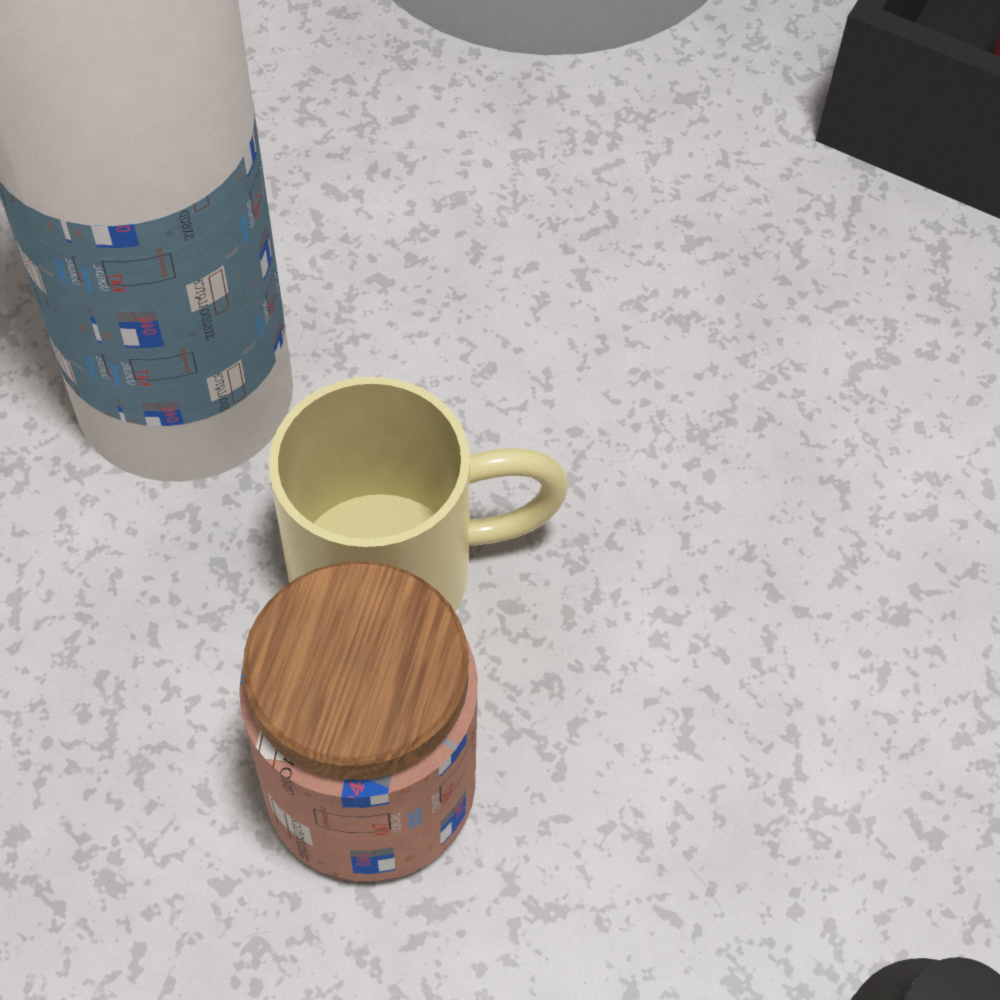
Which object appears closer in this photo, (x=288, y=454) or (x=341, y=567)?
(x=341, y=567)

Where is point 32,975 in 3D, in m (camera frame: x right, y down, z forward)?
(-0.156, 0.159, 0.574)

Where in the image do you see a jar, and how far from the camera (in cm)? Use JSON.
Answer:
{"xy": [362, 719], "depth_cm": 51.0}

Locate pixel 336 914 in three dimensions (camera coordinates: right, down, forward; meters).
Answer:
(-0.056, 0.142, 0.587)

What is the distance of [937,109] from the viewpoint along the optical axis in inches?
28.42

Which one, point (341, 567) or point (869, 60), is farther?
point (869, 60)

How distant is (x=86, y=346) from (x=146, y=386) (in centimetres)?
2.6

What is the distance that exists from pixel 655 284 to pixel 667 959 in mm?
288

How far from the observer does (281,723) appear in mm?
508

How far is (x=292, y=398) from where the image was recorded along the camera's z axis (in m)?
0.695

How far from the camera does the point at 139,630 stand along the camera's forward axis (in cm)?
64.1

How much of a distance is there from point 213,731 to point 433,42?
35.3 cm

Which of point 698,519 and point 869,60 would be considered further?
point 869,60

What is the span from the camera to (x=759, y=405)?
69.8 centimetres

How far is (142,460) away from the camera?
0.663m

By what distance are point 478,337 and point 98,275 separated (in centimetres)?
19.4

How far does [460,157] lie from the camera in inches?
30.03

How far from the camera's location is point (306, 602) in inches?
20.83
